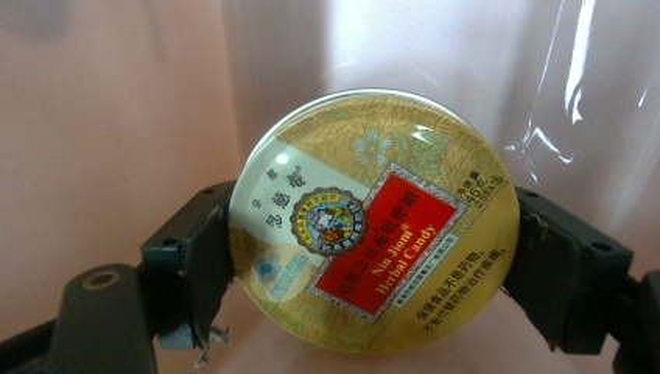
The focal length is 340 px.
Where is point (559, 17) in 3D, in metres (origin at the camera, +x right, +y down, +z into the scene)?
(0.067, -0.049, 0.097)

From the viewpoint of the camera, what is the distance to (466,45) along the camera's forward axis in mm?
105

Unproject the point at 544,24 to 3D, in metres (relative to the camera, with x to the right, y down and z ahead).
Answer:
(0.063, -0.048, 0.099)

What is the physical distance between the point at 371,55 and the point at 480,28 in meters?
0.034

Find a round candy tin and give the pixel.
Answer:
[374,223]

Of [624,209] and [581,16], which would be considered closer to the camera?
[581,16]

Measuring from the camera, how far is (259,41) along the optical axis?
11.5 cm

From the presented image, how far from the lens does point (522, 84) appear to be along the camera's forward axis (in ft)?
0.351

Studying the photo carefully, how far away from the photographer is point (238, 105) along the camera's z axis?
12.6 centimetres

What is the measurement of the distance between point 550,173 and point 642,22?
0.049 meters

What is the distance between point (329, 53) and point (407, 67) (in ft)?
0.086

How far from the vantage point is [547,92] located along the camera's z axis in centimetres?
10.7

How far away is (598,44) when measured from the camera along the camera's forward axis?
0.099m

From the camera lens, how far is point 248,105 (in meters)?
0.126

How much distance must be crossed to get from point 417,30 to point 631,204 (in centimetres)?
9.8

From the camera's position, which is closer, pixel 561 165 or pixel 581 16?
pixel 581 16

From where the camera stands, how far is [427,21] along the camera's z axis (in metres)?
0.104
